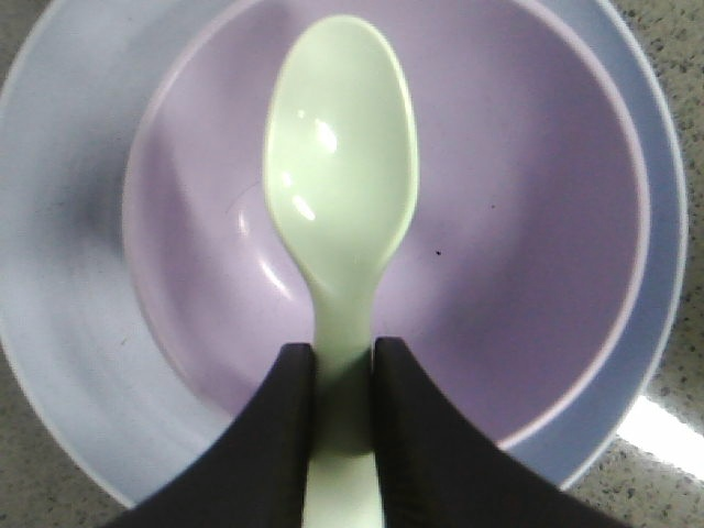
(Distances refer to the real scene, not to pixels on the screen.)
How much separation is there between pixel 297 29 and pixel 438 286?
9.7 cm

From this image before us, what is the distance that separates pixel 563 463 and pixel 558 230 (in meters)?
0.080

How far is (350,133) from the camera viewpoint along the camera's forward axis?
0.114 m

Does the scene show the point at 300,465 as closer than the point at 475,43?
Yes

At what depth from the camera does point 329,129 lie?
0.114 metres

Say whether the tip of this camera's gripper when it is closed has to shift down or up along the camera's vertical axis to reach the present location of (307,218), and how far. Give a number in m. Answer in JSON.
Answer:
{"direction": "up", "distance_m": 0.034}

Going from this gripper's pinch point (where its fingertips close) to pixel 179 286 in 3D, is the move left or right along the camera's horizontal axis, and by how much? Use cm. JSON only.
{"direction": "left", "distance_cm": 4.6}

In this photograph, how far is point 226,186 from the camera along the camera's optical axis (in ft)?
0.552

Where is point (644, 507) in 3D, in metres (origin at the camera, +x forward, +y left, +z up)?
(0.204, -0.113, -0.101)

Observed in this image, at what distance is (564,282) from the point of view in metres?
0.158

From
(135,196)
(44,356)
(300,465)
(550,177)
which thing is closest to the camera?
(300,465)

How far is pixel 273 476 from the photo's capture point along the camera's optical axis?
2.68 inches

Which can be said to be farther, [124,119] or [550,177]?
[124,119]

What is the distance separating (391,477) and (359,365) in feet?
0.075

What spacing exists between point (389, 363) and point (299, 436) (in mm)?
26

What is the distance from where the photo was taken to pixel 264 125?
0.561 feet

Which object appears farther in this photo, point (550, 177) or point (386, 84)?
point (550, 177)

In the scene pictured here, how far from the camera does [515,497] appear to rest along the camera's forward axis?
63mm

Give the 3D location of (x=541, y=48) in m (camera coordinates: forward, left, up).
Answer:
(0.147, -0.054, 0.051)

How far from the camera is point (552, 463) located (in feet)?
0.600

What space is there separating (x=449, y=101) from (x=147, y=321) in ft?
0.375

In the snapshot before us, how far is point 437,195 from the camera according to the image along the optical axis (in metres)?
0.190

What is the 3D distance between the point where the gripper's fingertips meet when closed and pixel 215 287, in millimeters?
61

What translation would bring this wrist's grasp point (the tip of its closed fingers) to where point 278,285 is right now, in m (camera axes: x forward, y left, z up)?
(0.065, 0.022, 0.014)

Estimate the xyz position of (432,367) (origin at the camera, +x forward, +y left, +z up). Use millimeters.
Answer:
(177, -30, -42)

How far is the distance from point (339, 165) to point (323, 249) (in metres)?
0.018

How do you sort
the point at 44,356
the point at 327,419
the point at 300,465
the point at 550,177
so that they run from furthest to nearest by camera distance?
the point at 44,356
the point at 550,177
the point at 327,419
the point at 300,465
